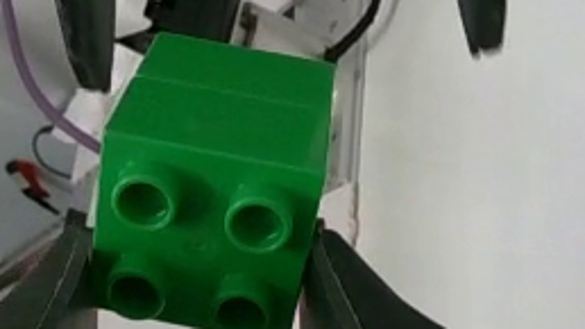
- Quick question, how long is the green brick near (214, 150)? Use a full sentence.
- At its longest, the green brick near (214, 150) measures roughly 4.6 centimetres.
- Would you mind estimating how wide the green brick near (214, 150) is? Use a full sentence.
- The span of the green brick near (214, 150) from edge to edge is 3.0 centimetres.
